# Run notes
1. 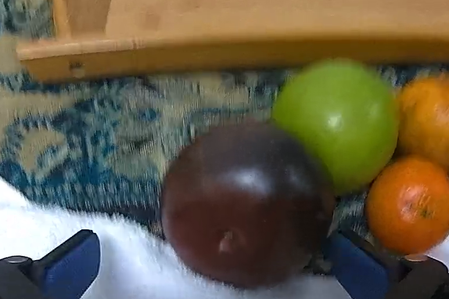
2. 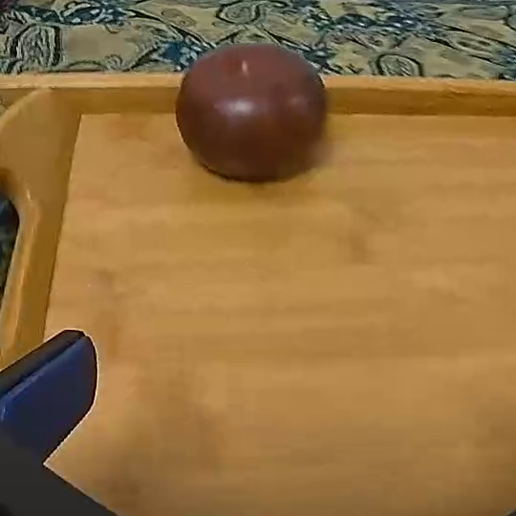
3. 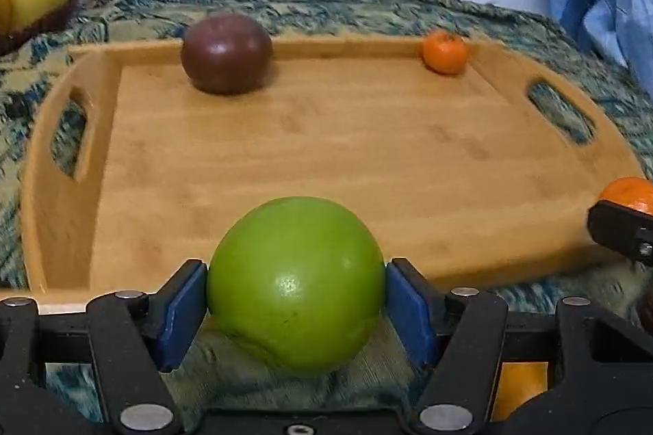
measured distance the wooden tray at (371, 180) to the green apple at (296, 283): 17 centimetres
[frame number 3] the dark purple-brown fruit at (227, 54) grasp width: 6 centimetres
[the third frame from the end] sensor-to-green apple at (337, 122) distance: 17 centimetres
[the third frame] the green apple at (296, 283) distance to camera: 13 centimetres
